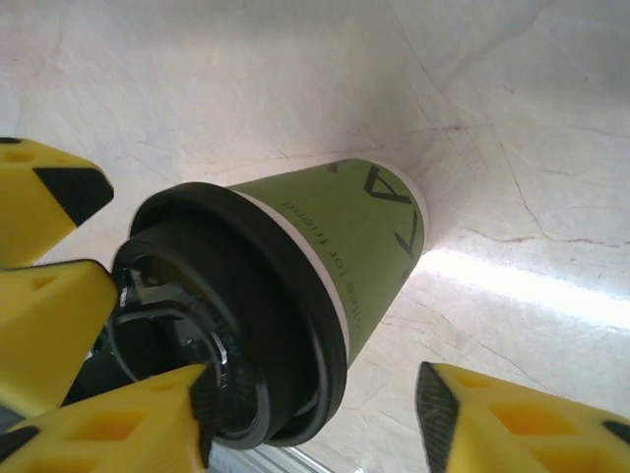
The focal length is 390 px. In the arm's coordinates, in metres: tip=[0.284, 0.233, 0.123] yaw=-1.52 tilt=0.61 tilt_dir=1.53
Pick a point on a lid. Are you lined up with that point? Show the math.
Lid: pixel (246, 296)
Spot straight below the gripper: (337, 360)
Gap right in the image ≈ -0.019 m
Gap up in the image ≈ 0.019 m
Image right, in the arm's axes = (cos(yaw), sin(yaw)) = (cos(-1.52), sin(-1.52)) = (0.051, -0.999)
Image up, in the arm's axes = (-sin(yaw), cos(yaw)) = (0.999, 0.051)
Move = gap right × image right + gap up × image up = -0.019 × (0.051, -0.999) + 0.019 × (0.999, 0.051) = (0.018, 0.020) m
Target = tip + move = (0.284, 0.233) + (0.018, 0.020) = (0.302, 0.253) m
Distance to move = √(0.018² + 0.020²) = 0.027 m
Lined up (within 0.02 m)? 0.027 ≥ 0.02, so no
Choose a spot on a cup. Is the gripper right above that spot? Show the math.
Cup: pixel (354, 227)
Spot straight below the gripper: (337, 360)
Gap right in the image ≈ -0.016 m (measured in the arm's xy plane; from this camera angle, the point appears right of the landing spot)
Gap up in the image ≈ 0.022 m
Image right, in the arm's axes = (cos(yaw), sin(yaw)) = (cos(-1.52), sin(-1.52)) = (0.051, -0.999)
Image up, in the arm's axes = (-sin(yaw), cos(yaw)) = (0.999, 0.051)
Move = gap right × image right + gap up × image up = -0.016 × (0.051, -0.999) + 0.022 × (0.999, 0.051) = (0.021, 0.017) m
Target = tip + move = (0.284, 0.233) + (0.021, 0.017) = (0.305, 0.250) m
Distance to move = √(0.021² + 0.017²) = 0.027 m
Lined up (within 0.02 m)? 0.027 ≥ 0.02, so no
